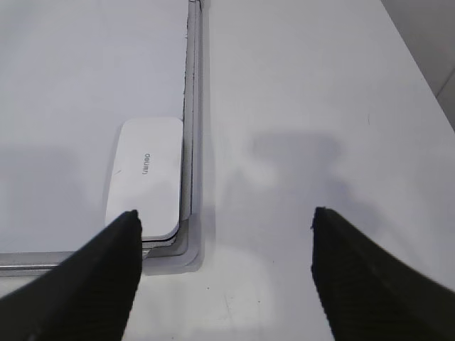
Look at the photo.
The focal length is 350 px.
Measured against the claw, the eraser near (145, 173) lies left.
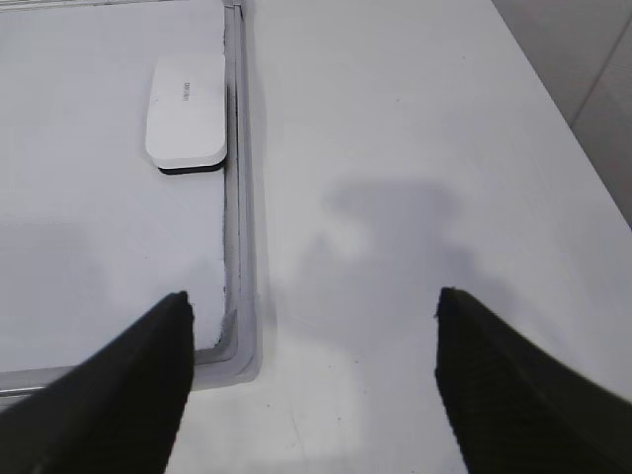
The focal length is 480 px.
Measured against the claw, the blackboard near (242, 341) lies left.
